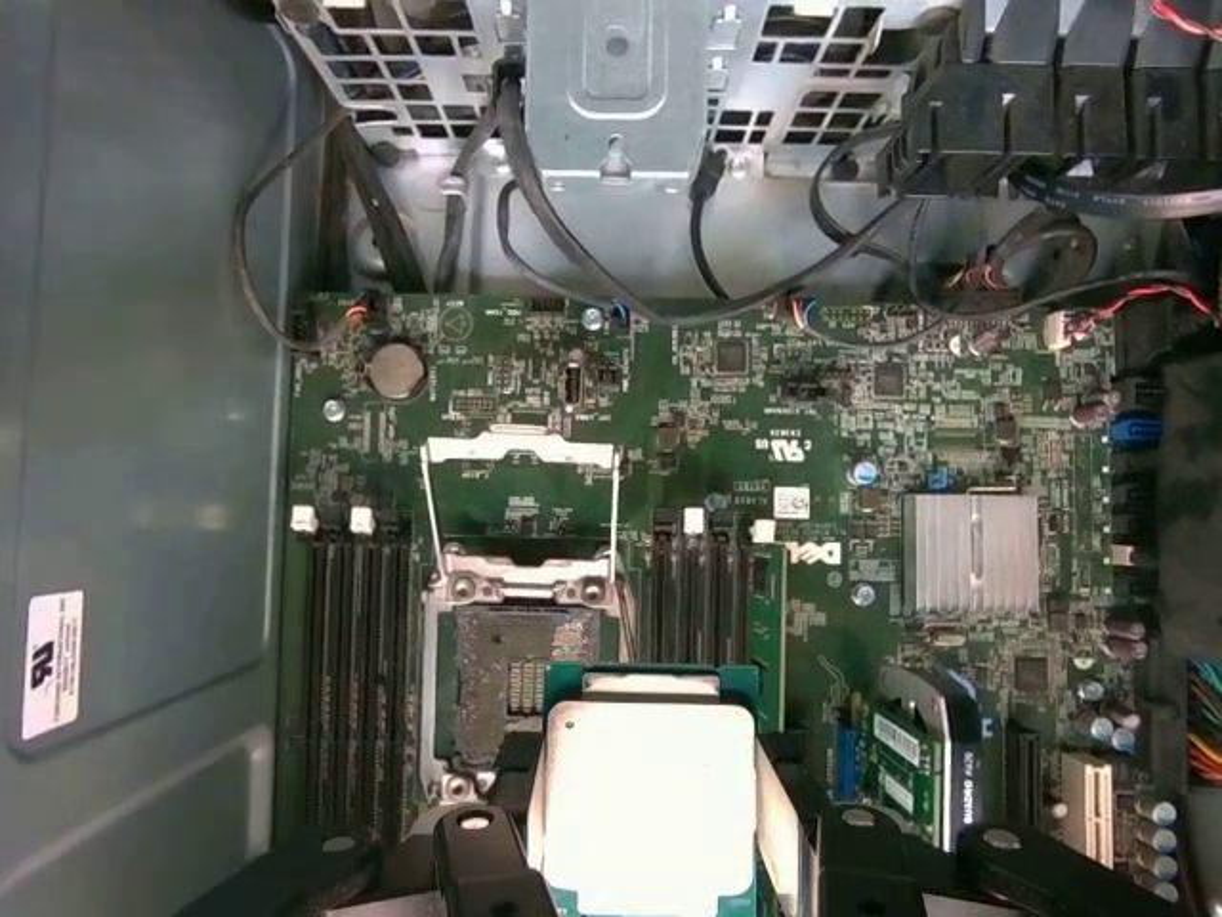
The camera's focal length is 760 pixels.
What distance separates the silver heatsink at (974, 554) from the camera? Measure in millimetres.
Approximately 265 mm.
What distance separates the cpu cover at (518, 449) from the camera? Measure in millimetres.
Approximately 277 mm.
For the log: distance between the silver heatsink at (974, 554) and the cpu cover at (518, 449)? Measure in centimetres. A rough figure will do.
Approximately 17 cm.
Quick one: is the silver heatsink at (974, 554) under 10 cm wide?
Yes.
